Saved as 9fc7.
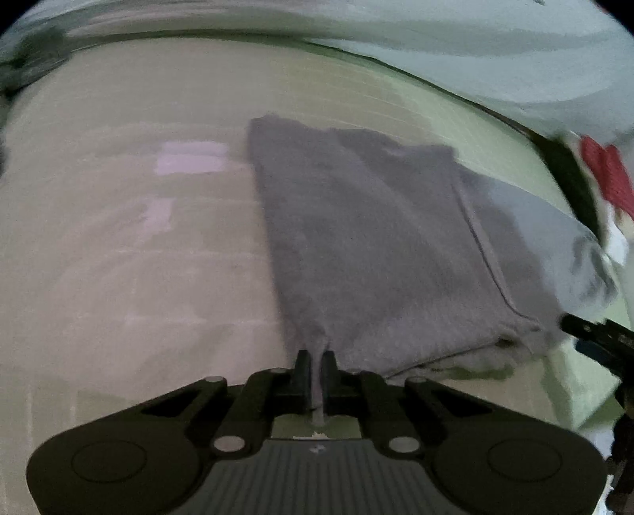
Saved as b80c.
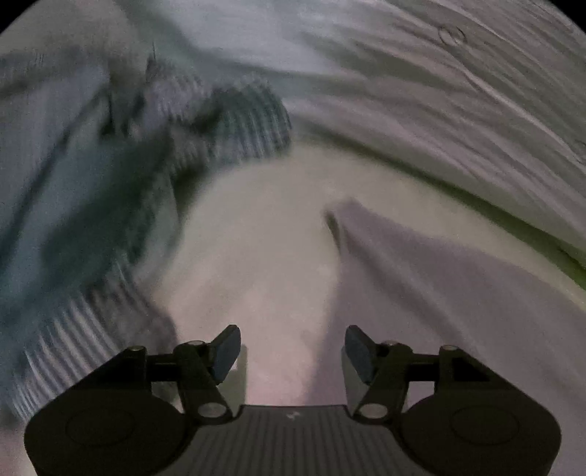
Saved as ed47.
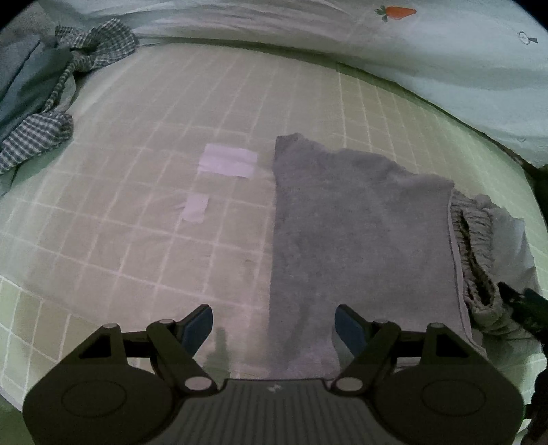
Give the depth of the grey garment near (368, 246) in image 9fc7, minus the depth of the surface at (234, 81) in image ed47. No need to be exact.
-0.11 m
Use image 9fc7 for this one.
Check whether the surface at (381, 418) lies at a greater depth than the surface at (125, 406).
no
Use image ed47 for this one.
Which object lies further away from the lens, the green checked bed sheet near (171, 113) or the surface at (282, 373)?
the green checked bed sheet near (171, 113)
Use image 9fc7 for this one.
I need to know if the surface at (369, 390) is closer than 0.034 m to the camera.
no
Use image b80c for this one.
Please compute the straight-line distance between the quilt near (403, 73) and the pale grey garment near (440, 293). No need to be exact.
0.22 m
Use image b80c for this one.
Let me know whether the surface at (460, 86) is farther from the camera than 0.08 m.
yes
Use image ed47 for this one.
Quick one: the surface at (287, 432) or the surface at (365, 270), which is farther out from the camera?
the surface at (365, 270)
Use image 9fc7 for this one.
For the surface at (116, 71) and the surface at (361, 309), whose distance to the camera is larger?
the surface at (116, 71)
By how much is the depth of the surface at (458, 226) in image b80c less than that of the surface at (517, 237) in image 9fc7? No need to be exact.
0.07 m
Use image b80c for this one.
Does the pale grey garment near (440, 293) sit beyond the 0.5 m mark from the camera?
no
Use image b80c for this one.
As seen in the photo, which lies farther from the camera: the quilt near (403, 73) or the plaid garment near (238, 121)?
the plaid garment
